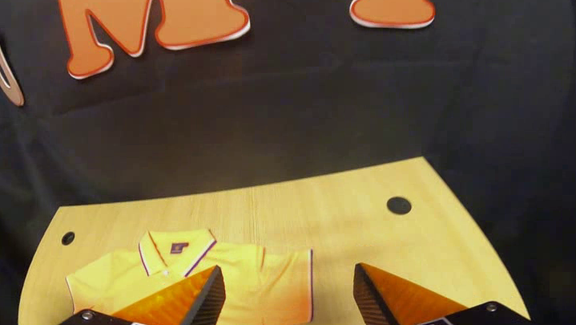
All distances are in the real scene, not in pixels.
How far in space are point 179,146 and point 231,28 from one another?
0.945 ft

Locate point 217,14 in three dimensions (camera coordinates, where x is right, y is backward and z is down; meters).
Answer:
(-0.105, -0.316, -0.250)

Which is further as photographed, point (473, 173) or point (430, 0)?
point (473, 173)

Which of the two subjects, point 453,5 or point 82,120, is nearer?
point 453,5

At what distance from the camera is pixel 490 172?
564mm

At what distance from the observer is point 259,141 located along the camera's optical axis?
0.509 m

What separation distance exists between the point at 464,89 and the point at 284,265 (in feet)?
1.766

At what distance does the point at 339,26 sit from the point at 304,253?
430mm

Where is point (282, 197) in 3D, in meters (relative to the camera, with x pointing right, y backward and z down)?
(-0.012, -0.544, 0.086)

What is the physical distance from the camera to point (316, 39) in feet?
1.190

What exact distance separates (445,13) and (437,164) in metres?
0.438

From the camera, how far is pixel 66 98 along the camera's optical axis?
36.3cm

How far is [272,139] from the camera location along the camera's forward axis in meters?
0.509

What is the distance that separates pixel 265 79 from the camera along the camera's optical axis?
0.408m

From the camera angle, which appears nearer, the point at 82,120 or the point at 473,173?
the point at 82,120

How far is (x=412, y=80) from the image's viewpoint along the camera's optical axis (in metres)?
0.426

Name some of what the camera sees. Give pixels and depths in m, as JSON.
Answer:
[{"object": "yellow short-sleeved polo shirt", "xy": [248, 310], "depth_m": 0.331}, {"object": "wooden table", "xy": [328, 214], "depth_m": 0.487}]

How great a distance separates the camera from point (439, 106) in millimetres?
473
